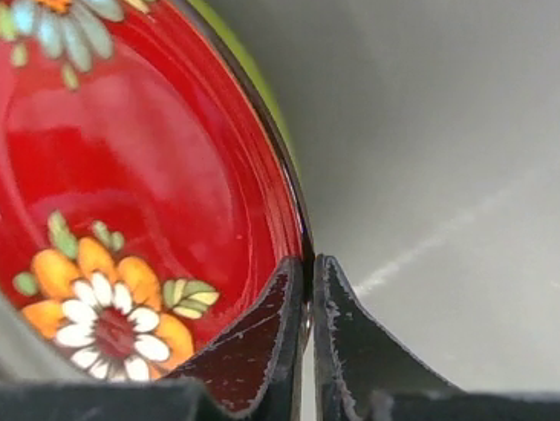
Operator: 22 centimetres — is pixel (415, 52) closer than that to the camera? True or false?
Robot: True
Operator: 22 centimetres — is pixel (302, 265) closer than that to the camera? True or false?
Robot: True
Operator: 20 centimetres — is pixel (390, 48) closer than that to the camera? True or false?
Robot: True
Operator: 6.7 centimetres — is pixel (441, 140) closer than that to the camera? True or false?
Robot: False
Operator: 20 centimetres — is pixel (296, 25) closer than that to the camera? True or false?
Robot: True
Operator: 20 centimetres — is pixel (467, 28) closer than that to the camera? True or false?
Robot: True
